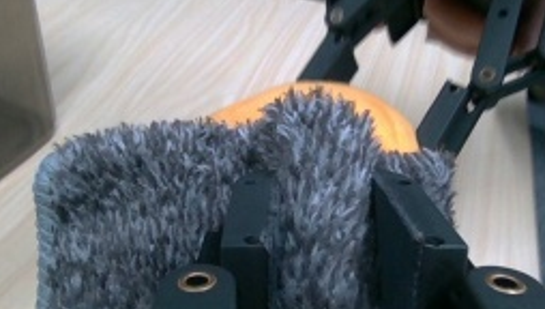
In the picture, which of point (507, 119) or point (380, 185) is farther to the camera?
point (507, 119)

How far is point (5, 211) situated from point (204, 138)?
0.214 metres

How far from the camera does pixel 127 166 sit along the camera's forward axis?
0.111 meters

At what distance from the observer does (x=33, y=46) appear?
0.278 metres

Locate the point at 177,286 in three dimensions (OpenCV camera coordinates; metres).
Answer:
(-0.014, 0.020, 0.068)

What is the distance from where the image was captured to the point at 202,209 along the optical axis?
0.357 ft

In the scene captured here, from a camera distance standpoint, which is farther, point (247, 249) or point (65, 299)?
point (65, 299)

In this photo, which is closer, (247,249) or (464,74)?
(247,249)

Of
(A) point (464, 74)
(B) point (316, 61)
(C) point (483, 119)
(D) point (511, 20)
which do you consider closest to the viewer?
(D) point (511, 20)

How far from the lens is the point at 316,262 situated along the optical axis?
89 mm

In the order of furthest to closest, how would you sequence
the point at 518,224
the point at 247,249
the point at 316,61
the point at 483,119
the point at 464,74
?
the point at 464,74 > the point at 483,119 > the point at 518,224 > the point at 316,61 > the point at 247,249

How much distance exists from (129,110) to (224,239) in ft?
0.962

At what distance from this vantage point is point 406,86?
39.4 centimetres

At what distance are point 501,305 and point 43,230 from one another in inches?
3.89

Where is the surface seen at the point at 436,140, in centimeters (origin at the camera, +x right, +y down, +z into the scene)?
(5.5, -0.5, 15.5)

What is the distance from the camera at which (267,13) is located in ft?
1.579

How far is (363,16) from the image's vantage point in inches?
7.40

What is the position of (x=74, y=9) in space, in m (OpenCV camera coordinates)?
(-0.193, -0.140, 0.462)

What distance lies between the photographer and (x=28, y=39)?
0.894ft

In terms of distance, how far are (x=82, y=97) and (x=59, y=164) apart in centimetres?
27.0

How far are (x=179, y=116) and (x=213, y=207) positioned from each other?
247mm

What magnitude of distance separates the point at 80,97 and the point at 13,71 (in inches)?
3.42

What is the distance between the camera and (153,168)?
0.112 metres
